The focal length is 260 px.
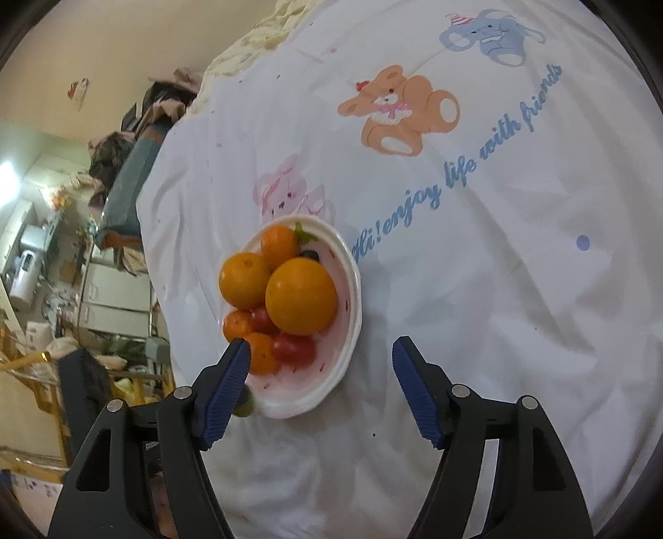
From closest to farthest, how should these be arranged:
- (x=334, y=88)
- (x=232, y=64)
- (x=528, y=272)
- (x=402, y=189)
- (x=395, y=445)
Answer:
1. (x=528, y=272)
2. (x=395, y=445)
3. (x=402, y=189)
4. (x=334, y=88)
5. (x=232, y=64)

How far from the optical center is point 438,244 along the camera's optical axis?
160 millimetres

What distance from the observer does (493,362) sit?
4.83 inches

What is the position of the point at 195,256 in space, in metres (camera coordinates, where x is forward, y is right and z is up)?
(0.381, -0.206, 0.032)

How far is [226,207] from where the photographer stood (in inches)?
13.27

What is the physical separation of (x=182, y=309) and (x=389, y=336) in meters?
0.334

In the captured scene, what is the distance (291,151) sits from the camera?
0.291 meters

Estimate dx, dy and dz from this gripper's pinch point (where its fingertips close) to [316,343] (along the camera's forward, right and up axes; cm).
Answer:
(9.2, -0.6, -2.3)

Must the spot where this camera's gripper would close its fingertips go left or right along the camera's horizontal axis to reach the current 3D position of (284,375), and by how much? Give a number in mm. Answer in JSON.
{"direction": "left", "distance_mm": 37}

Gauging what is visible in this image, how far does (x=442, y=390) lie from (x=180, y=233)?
497mm

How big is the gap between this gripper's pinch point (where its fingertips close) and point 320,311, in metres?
0.065

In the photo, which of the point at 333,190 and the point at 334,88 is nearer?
the point at 333,190

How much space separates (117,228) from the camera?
16.26 inches

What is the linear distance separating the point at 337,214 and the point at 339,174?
1.63 inches

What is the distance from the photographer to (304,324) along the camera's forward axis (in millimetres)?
195

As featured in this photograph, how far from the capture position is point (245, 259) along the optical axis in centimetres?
25.2

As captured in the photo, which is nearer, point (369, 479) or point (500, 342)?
point (500, 342)

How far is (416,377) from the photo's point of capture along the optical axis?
85mm

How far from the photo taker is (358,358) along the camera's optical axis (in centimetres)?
18.8

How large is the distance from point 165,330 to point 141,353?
1.194ft

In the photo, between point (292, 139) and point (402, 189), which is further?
point (292, 139)

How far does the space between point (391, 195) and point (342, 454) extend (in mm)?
214

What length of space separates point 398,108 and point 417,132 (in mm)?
41

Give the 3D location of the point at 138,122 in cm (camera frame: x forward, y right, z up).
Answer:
(83.0, -89.0, 74.4)

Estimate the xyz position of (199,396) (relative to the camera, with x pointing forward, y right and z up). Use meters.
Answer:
(0.073, -0.042, -0.041)

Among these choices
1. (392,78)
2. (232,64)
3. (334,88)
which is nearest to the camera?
(392,78)

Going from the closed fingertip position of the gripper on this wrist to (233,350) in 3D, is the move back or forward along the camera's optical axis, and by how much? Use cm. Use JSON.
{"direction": "back", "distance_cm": 2.8}
